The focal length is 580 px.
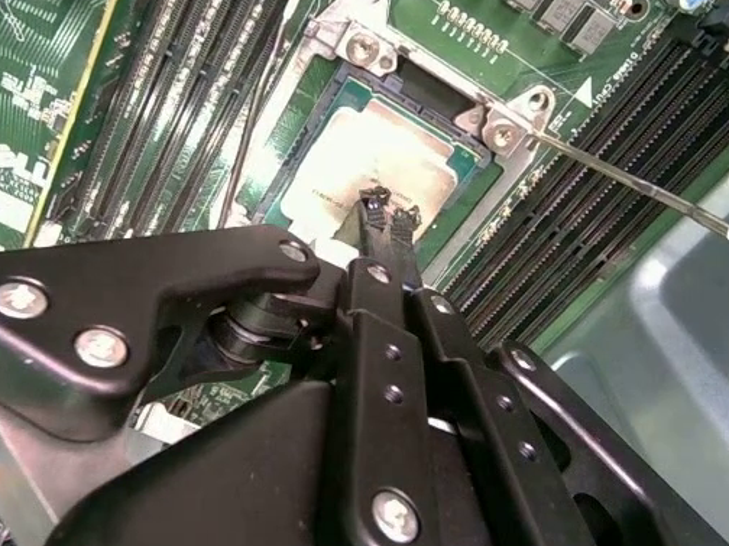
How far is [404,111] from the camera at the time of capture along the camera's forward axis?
0.16m

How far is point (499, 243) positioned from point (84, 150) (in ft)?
0.42

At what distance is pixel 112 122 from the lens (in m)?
0.16

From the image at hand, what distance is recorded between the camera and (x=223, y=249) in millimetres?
104

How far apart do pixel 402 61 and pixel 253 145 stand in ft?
0.16

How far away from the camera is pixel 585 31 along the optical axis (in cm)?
14.8

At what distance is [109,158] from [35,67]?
3.2 cm

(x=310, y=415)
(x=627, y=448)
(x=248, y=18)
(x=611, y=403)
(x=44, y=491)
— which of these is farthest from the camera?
(x=611, y=403)

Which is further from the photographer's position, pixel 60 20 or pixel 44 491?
pixel 60 20

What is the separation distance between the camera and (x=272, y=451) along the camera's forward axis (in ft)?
0.24

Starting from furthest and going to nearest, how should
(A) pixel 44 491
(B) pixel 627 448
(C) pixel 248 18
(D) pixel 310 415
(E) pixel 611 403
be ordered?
(E) pixel 611 403
(C) pixel 248 18
(B) pixel 627 448
(D) pixel 310 415
(A) pixel 44 491

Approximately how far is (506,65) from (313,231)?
7.3 cm

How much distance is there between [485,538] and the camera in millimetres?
78

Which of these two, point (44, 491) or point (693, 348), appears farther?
point (693, 348)

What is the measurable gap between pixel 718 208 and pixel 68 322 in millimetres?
184

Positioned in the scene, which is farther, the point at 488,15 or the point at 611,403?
the point at 611,403

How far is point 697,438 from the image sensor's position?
0.492 feet

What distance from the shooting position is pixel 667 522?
9.7 centimetres

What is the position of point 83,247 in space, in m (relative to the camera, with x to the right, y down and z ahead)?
(-0.042, -0.004, 0.082)

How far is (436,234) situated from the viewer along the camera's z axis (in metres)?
0.18

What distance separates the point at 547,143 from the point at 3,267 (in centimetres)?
13.6

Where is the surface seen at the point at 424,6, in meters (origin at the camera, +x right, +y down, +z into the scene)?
(0.016, -0.070, 0.150)

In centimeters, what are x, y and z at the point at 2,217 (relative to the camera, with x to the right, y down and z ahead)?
(-11.9, -1.8, 18.0)
